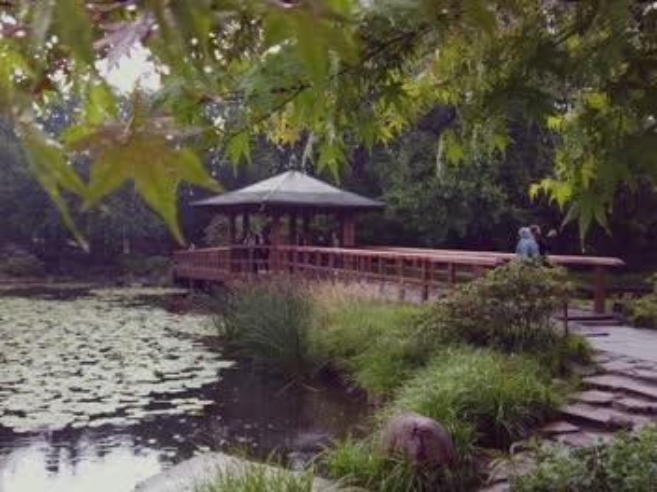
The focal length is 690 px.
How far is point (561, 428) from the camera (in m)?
4.758
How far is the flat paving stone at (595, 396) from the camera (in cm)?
517.4
